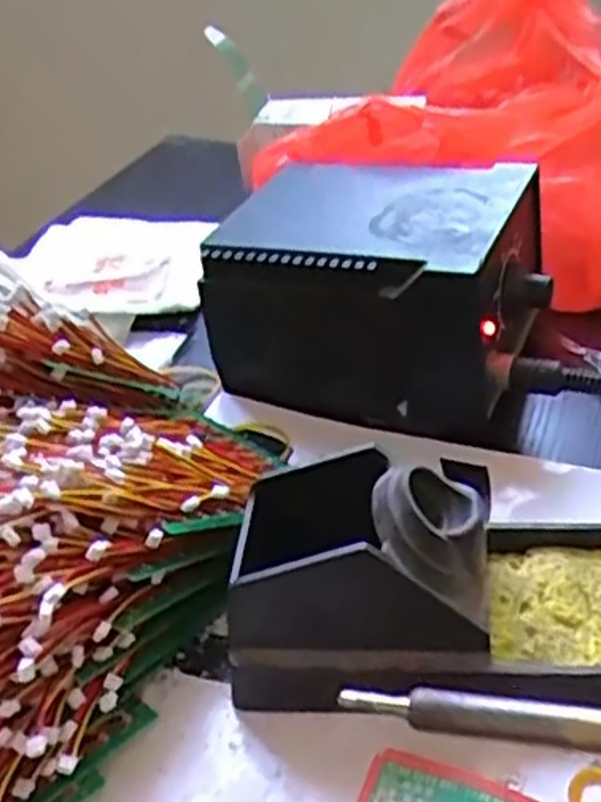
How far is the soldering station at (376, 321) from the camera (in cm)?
46.5
